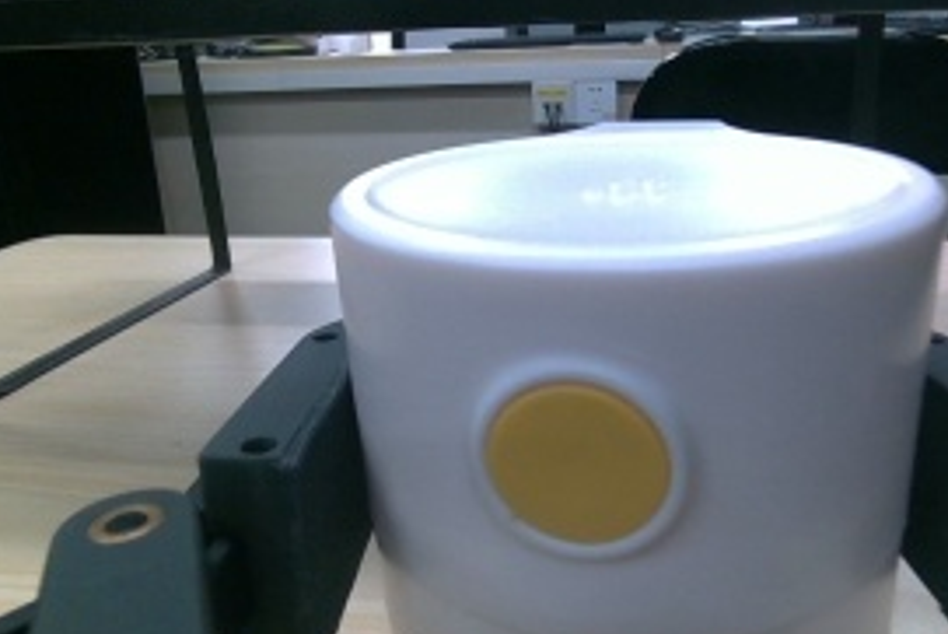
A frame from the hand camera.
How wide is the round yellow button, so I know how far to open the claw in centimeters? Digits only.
1.5

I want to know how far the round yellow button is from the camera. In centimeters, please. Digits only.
6.2

